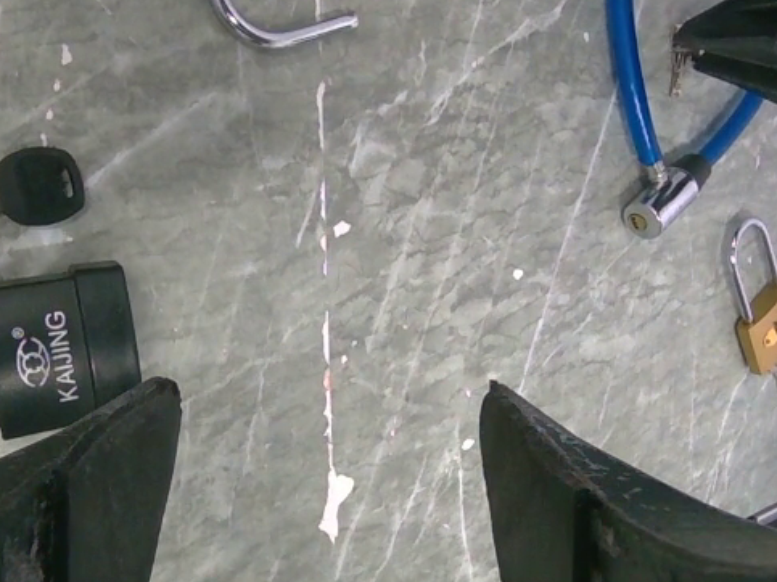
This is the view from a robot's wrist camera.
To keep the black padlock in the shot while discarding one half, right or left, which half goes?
Right
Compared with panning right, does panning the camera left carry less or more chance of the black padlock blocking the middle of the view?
More
